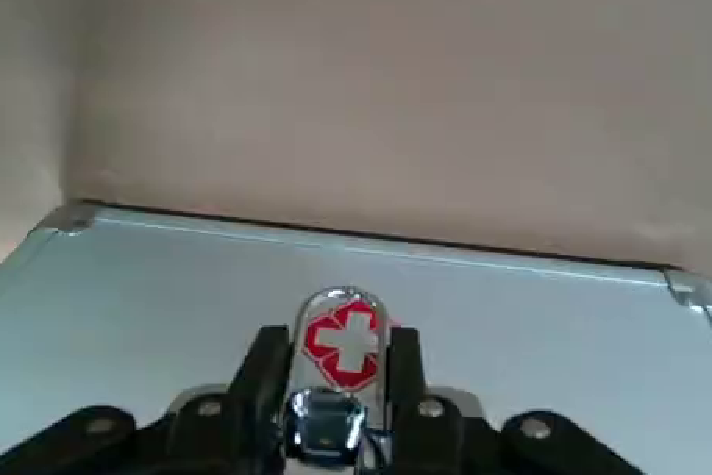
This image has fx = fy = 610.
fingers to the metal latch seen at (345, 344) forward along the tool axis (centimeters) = 0.8
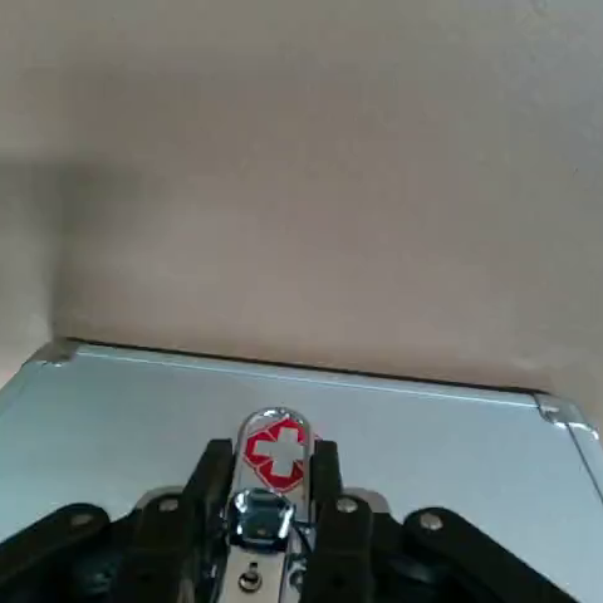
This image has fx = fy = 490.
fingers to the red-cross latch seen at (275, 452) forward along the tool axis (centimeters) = 0.9
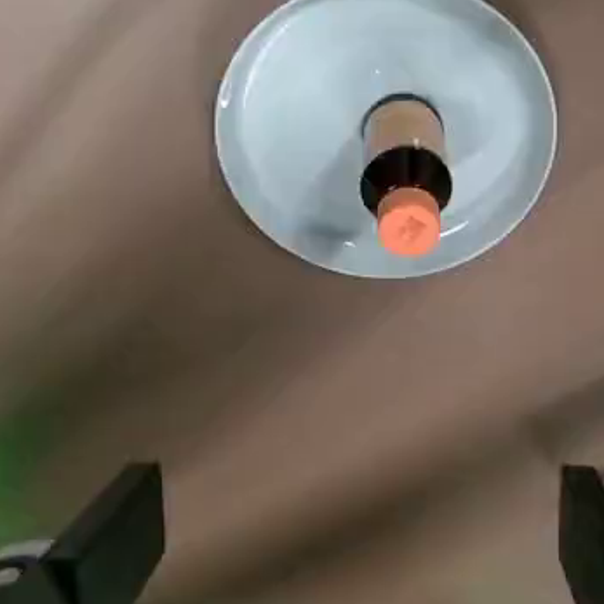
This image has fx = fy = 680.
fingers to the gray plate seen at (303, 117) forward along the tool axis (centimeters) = 22.6
